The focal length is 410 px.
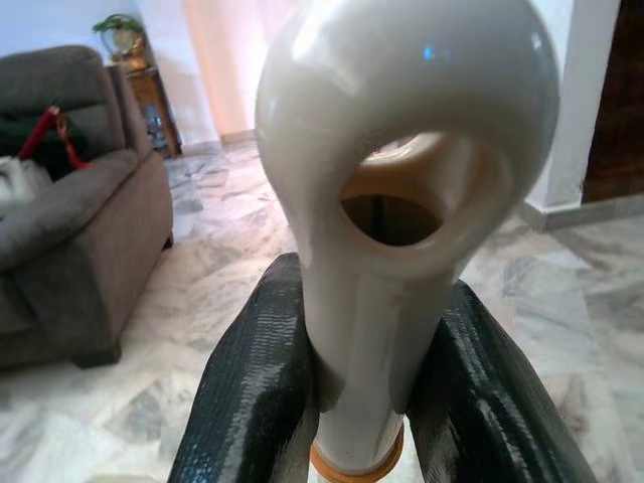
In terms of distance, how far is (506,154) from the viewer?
0.233 feet

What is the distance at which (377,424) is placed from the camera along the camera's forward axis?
3.05 inches

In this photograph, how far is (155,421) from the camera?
1039 millimetres

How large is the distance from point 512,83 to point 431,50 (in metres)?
0.01

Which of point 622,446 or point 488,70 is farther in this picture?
point 622,446

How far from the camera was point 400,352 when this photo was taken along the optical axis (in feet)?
0.20

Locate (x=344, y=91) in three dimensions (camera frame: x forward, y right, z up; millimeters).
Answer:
(63, 3, 22)

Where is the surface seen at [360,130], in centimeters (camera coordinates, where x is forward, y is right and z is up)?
(6.6, 0.6, 1.7)

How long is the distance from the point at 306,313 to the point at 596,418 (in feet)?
3.60

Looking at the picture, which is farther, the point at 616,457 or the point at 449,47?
the point at 616,457

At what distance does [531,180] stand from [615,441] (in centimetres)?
106.1

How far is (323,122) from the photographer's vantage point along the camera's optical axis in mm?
67

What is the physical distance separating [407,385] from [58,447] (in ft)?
4.13

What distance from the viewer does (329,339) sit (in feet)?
0.20

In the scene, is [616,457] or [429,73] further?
[616,457]

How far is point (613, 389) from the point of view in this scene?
0.94m

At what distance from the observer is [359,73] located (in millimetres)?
62

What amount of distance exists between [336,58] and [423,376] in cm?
5.6

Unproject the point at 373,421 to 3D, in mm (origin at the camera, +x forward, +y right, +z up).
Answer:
(76, 9, -34)

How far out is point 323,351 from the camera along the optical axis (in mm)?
64
